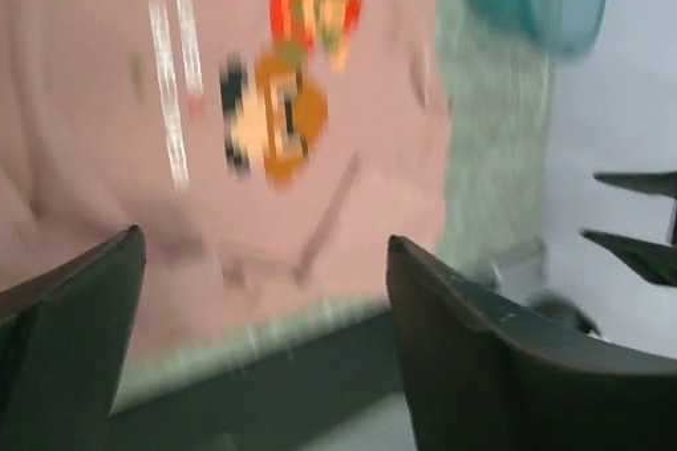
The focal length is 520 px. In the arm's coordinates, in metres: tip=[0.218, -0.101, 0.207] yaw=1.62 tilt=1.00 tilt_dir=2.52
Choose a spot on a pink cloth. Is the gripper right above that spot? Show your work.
Pink cloth: pixel (178, 49)
Going straight down, the gripper lands at: (32, 171)
Error right in the picture ≈ 0.097 m
Error up in the picture ≈ 0.073 m
Picture right, in the arm's axes = (cos(yaw), sin(yaw)) = (cos(1.62), sin(1.62)) = (-0.049, 0.999)
Picture up, in the arm's axes = (-sin(yaw), cos(yaw)) = (-0.999, -0.049)
Move = error right · picture right + error up · picture up = 0.097 · (-0.049, 0.999) + 0.073 · (-0.999, -0.049) = (-0.078, 0.093) m
Target = tip + move = (0.218, -0.101) + (-0.078, 0.093) = (0.140, -0.008) m
Distance to move = √((-0.078)² + 0.093²) = 0.121 m
Lined up (within 0.02 m)? 0.121 ≥ 0.02, so no
